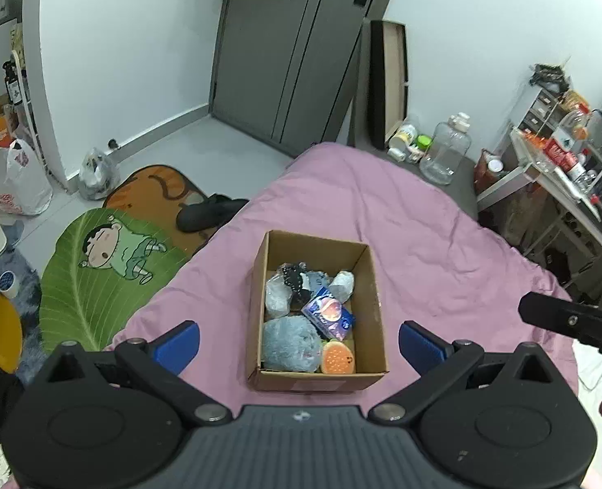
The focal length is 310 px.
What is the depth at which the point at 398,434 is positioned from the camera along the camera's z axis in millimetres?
51

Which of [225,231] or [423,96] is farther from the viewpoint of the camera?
[423,96]

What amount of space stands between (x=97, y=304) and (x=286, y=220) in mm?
694

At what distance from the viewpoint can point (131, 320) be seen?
15.03 inches

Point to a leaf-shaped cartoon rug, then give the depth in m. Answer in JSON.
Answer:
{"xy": [98, 272], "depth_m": 0.862}

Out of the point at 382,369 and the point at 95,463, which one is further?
the point at 382,369

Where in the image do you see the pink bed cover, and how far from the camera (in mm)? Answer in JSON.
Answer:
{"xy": [426, 239], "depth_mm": 627}

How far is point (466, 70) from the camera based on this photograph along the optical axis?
2.896 feet

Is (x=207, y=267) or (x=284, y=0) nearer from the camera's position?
(x=207, y=267)

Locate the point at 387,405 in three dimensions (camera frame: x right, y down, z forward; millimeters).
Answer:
(20, 37, 61)

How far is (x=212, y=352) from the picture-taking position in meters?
0.384

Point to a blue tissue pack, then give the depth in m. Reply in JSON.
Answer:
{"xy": [327, 312], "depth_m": 0.425}

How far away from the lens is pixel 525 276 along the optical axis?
0.633 metres

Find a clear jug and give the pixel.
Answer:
(444, 153)

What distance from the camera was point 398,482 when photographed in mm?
39

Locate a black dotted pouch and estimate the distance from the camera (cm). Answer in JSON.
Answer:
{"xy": [295, 278], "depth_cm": 41.5}

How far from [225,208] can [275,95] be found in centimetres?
68.2

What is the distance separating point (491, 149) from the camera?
1007 mm

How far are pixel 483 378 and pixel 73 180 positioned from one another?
4.603ft

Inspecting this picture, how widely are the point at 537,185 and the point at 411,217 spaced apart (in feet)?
2.149

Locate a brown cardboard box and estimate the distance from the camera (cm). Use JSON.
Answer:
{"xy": [375, 296], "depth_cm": 40.0}

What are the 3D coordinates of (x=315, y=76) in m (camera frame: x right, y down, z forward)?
(0.064, -0.746, 1.211)

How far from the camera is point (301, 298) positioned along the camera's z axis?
0.421 m
